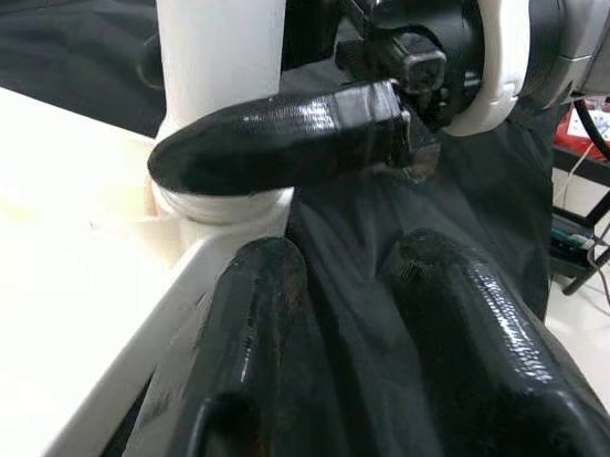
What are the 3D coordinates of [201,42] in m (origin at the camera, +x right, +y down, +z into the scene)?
(-0.025, -0.045, 0.109)

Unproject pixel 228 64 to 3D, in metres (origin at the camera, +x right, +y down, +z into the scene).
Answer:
(-0.019, -0.042, 0.113)

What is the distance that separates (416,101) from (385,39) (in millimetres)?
19

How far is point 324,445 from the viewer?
155 millimetres

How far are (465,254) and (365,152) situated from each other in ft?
0.15

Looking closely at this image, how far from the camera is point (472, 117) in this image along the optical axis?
0.14m

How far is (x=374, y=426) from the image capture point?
15.8cm

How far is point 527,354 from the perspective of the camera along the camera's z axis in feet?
0.19

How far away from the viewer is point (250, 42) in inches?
4.40

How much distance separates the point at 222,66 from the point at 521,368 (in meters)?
0.09

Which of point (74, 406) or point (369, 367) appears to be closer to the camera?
point (74, 406)

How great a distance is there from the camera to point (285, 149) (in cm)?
10.5

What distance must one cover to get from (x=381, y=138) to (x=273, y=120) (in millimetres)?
28

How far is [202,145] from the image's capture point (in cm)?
10.5

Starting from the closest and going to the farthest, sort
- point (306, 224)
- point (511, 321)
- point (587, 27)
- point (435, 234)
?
1. point (511, 321)
2. point (435, 234)
3. point (587, 27)
4. point (306, 224)

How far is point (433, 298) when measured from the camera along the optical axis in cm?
7.4

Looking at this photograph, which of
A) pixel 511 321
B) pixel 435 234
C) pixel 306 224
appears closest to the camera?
pixel 511 321

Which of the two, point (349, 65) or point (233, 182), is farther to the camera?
point (349, 65)

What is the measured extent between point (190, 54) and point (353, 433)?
0.432ft

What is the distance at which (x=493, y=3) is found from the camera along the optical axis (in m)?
0.12

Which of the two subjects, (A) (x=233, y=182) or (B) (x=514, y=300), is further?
(A) (x=233, y=182)

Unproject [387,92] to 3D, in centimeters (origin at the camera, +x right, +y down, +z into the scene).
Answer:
(2.1, -3.4, 11.2)
